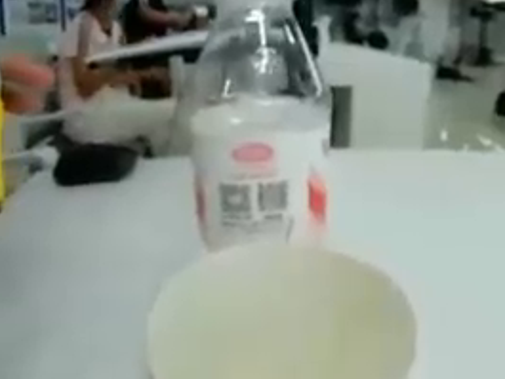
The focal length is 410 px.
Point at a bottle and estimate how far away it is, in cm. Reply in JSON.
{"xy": [258, 119], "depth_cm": 13.7}
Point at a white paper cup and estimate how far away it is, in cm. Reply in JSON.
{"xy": [303, 313], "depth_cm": 11.6}
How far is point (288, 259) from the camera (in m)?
0.120
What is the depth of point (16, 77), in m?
0.181
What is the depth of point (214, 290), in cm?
11.4
